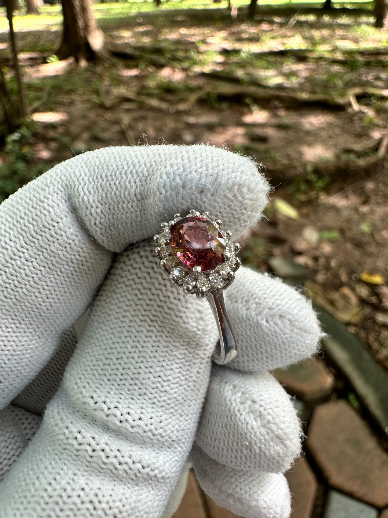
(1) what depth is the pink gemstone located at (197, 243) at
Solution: 86 mm.
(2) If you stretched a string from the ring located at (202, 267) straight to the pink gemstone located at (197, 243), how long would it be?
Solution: 4 mm.
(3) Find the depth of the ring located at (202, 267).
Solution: 88 mm.
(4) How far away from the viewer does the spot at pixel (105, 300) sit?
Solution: 100 mm.
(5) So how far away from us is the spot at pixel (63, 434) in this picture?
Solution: 96 mm.
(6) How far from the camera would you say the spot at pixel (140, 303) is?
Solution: 96 mm.
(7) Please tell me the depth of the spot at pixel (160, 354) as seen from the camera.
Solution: 97 mm.
